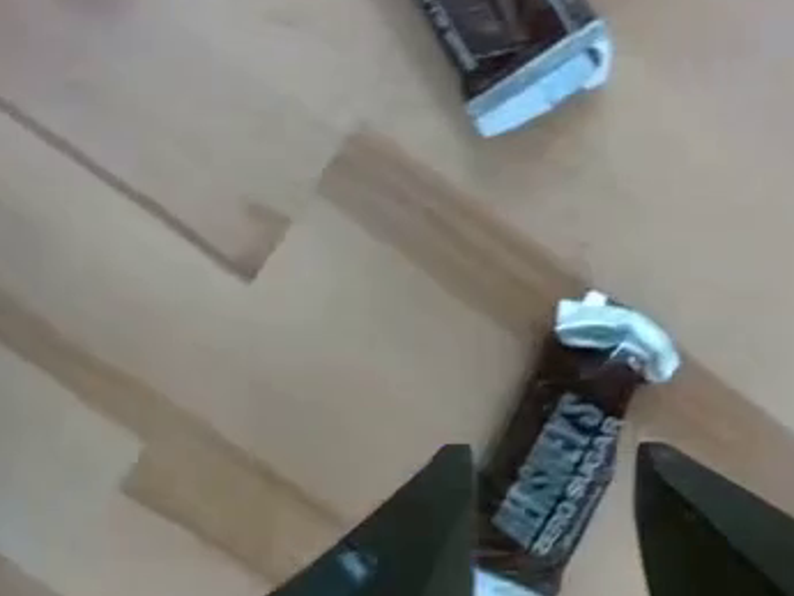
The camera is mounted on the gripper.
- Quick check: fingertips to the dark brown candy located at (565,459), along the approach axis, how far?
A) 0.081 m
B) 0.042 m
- B)
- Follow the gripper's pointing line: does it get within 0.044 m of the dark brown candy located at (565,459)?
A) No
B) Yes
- B)
